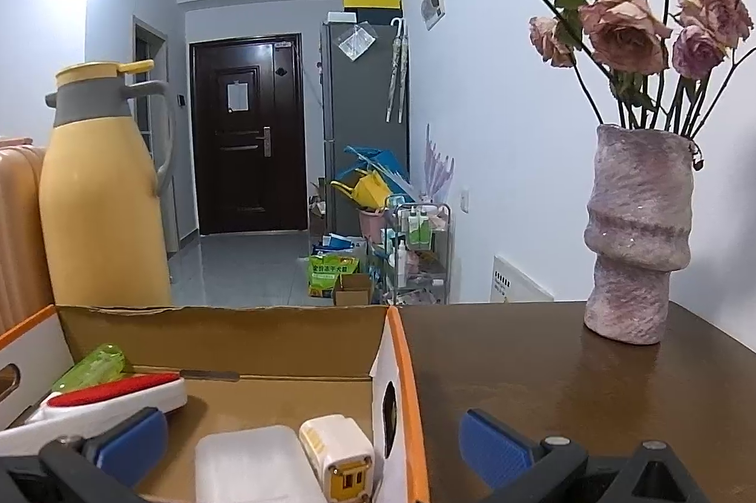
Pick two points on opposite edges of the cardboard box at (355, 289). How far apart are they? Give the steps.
Physical size: about 18.5 cm
Opposite edges: (333, 289), (371, 289)
Apparent size = 371 - 333 = 38 px
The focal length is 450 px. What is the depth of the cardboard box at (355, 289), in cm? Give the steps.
Depth = focal length * physical size / apparent size = 450 * 18.5 / 38 = 219.1 cm
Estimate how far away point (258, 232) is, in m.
4.685
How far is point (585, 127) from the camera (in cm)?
81.2
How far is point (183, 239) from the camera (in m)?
4.307
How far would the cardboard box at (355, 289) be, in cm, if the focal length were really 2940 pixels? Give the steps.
Depth = focal length * physical size / apparent size = 2940 * 18.5 / 38 = 1431.3 cm
